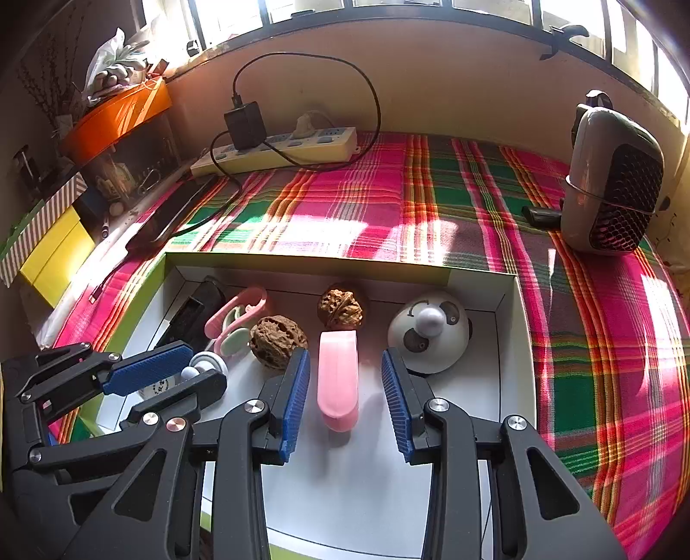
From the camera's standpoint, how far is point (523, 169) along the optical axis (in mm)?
266

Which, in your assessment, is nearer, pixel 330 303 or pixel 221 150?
pixel 330 303

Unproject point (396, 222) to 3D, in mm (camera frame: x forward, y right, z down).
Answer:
(214, 45, -55)

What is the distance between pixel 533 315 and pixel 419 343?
0.091 m

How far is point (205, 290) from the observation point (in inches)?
6.24

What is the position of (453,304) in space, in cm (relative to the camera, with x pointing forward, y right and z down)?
(13.0, 5.7, 0.8)

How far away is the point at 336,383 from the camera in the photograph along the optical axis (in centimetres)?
11.1

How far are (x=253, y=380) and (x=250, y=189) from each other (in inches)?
9.42

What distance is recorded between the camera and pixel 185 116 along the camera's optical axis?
39.4 centimetres

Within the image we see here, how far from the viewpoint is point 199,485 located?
0.188ft

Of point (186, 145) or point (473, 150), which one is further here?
point (186, 145)

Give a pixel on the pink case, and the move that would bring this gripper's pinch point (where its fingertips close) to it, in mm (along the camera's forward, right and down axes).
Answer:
[338,379], offset (-17, -3, 3)

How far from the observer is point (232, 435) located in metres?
0.063

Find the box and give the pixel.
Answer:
(337, 263)

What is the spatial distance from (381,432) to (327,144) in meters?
0.304

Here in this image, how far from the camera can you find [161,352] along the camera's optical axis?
11.6 centimetres

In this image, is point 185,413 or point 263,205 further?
point 263,205

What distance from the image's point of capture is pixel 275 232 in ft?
0.734

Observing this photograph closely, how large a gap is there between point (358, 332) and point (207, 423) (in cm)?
9.8
